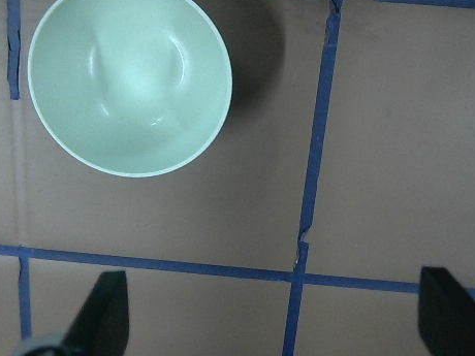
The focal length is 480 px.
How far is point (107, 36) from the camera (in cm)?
34.8
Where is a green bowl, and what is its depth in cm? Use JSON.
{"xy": [128, 72], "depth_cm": 35.8}
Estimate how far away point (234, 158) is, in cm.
37.6
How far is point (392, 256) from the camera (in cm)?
39.1
